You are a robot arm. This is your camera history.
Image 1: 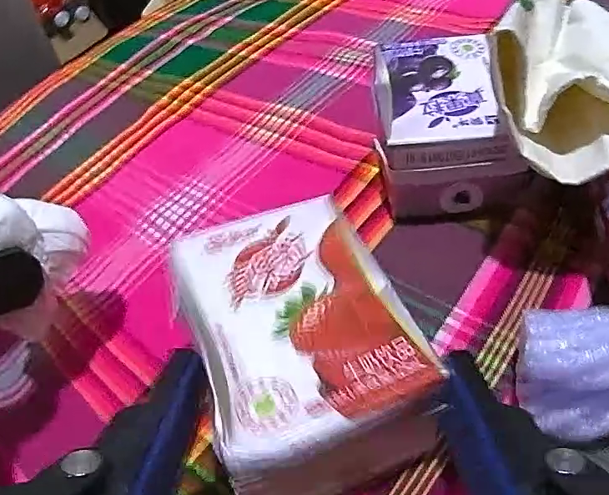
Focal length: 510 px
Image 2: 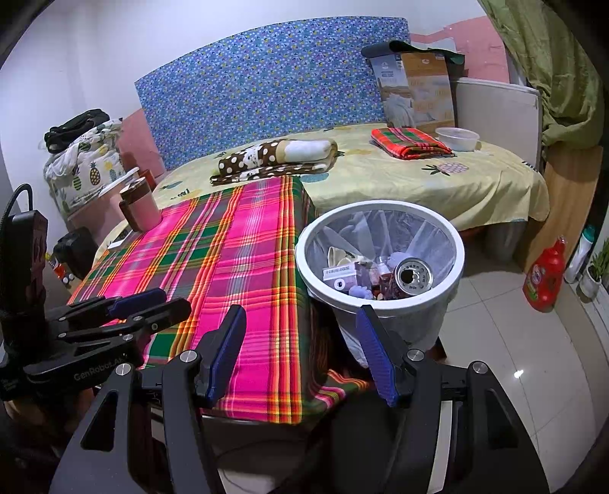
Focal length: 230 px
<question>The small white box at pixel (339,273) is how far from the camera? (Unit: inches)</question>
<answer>12.2 inches.</answer>
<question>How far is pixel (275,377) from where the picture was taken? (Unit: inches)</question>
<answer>7.6 inches.</answer>
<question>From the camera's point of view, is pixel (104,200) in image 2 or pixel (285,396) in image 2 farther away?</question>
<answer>Pixel (104,200) in image 2.</answer>
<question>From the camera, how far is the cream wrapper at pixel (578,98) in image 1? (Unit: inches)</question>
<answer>5.1 inches.</answer>
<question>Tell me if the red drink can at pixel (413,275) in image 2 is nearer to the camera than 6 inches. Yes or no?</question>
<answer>No.</answer>
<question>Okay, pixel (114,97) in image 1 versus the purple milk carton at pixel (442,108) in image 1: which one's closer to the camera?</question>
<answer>The purple milk carton at pixel (442,108) in image 1.</answer>
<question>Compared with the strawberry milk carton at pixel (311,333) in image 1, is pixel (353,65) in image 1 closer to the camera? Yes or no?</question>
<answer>No.</answer>
